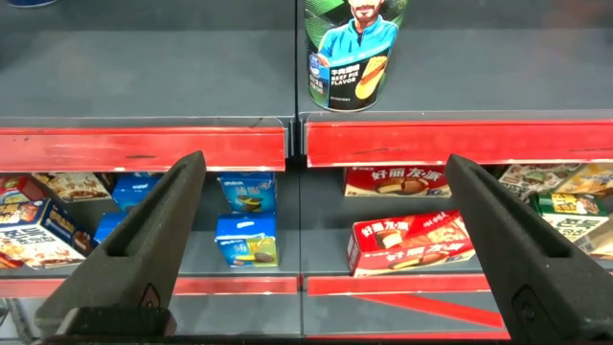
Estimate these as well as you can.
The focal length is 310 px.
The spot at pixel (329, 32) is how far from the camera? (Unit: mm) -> 233 mm.
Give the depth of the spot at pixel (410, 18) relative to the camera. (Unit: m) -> 0.368 m.
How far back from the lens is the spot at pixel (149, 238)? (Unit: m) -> 0.080 m.
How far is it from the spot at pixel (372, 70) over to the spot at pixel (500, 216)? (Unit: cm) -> 19.2 cm.
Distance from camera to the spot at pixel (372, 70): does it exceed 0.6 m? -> No.
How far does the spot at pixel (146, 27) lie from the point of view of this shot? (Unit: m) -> 0.344 m.
